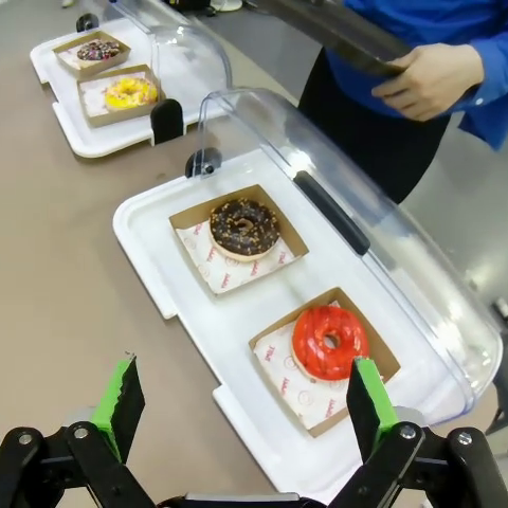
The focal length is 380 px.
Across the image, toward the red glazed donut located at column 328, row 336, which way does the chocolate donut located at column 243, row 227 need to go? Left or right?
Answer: right
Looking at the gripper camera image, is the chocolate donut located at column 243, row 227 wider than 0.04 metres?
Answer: Yes.
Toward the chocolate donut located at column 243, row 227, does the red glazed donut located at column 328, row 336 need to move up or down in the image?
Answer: up
